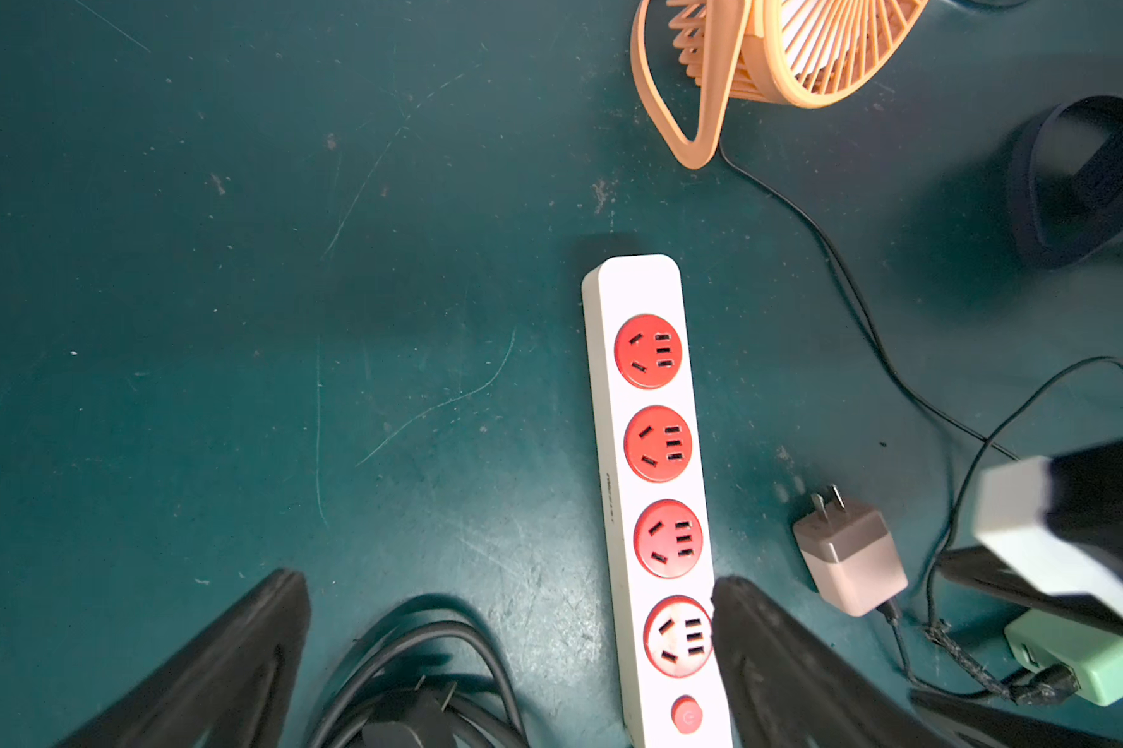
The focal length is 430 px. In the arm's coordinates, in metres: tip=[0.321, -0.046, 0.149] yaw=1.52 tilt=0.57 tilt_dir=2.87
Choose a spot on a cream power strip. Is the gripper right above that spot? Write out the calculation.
Cream power strip: pixel (653, 497)
Where the gripper would land: (477, 482)
Error right in the image ≈ 0.086 m
Error up in the image ≈ -0.005 m
Image right, in the arm's axes = (cos(yaw), sin(yaw)) = (cos(1.52), sin(1.52)) = (0.051, 0.999)
Image up, in the arm's axes = (-sin(yaw), cos(yaw)) = (-0.999, 0.051)
Move = error right * image right + error up * image up = 0.086 * (0.051, 0.999) + (-0.005) * (-0.999, 0.051) = (0.009, 0.086) m
Target = tip + move = (0.321, -0.046) + (0.009, 0.086) = (0.330, 0.040) m
Distance to move = sqrt(0.009^2 + 0.086^2) = 0.086 m
Lined up (within 0.02 m)? 0.086 >= 0.02, so no
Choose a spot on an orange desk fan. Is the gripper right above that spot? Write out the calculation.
Orange desk fan: pixel (784, 47)
Where the gripper would land: (477, 482)
Error right in the image ≈ 0.131 m
Error up in the image ≈ 0.186 m
Image right, in the arm's axes = (cos(yaw), sin(yaw)) = (cos(1.52), sin(1.52)) = (0.051, 0.999)
Image up, in the arm's axes = (-sin(yaw), cos(yaw)) = (-0.999, 0.051)
Move = error right * image right + error up * image up = 0.131 * (0.051, 0.999) + 0.186 * (-0.999, 0.051) = (-0.179, 0.140) m
Target = tip + move = (0.321, -0.046) + (-0.179, 0.140) = (0.142, 0.094) m
Distance to move = sqrt((-0.179)^2 + 0.140^2) = 0.227 m
Lined up (within 0.02 m)? 0.227 >= 0.02, so no
